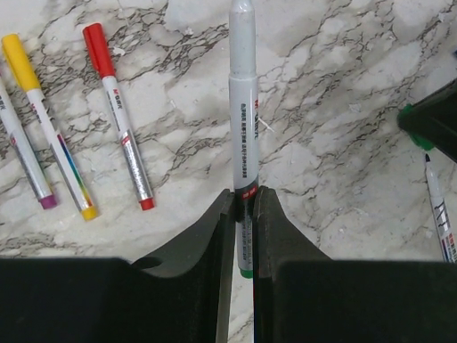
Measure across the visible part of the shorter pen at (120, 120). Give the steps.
Physical size ≈ 13.9 cm
Opposite edges: (91, 25), (147, 209)
Size in the image = sqrt((147 - 91)^2 + (209 - 25)^2) = 192 px
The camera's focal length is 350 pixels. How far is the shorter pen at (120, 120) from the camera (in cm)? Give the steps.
Distance from the camera = focal length * physical size / size in the image = 350 * 13.9 / 192 = 25.3 cm
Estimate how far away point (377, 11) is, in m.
0.30
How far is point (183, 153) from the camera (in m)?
0.26
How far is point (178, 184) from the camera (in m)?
0.26
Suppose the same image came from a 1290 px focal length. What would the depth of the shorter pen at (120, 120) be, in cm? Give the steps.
Distance from the camera = focal length * physical size / size in the image = 1290 * 13.9 / 192 = 93.4 cm
